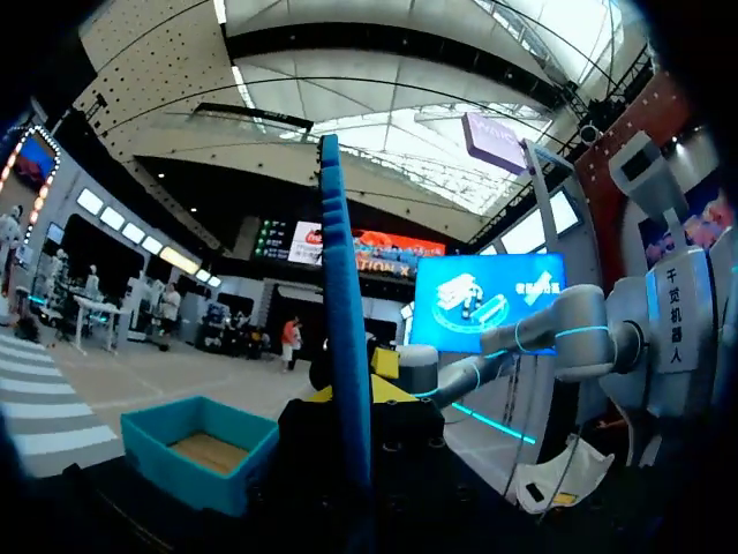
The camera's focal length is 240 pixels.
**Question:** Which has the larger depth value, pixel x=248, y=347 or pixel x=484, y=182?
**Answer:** pixel x=248, y=347

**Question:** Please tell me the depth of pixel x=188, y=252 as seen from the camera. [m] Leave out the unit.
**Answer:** 6.55

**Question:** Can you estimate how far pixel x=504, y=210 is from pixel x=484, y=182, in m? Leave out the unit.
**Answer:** 0.79

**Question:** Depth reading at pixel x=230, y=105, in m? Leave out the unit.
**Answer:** 3.98

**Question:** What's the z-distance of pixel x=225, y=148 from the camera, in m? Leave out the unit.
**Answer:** 4.76

